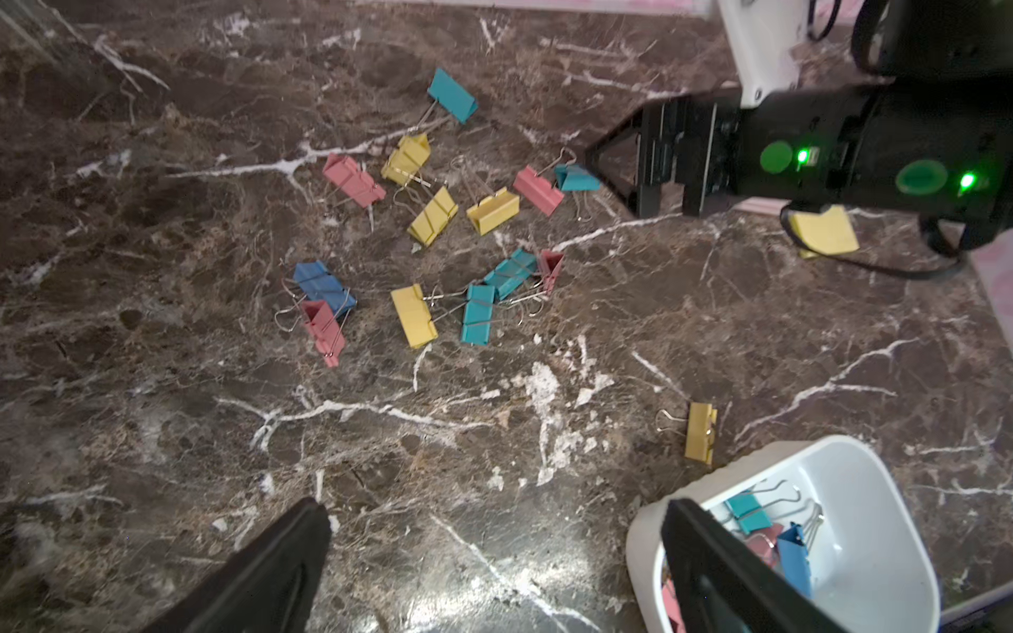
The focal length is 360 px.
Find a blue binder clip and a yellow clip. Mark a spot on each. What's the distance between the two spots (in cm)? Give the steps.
Blue binder clip: pixel (448, 93), depth ≈ 38.0 cm
Yellow clip: pixel (497, 207), depth ≈ 35.4 cm
Difference in the image plane ≈ 13.2 cm
Depth difference = 38.0 - 35.4 = 2.6 cm
Total distance = √(difference in the image plane² + depth difference²) = √(13.2² + 2.6²) = 13.5 cm
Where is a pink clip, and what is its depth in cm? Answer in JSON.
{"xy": [343, 172], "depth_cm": 30.9}
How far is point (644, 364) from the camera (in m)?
0.363
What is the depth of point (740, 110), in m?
0.209
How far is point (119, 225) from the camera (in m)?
0.308
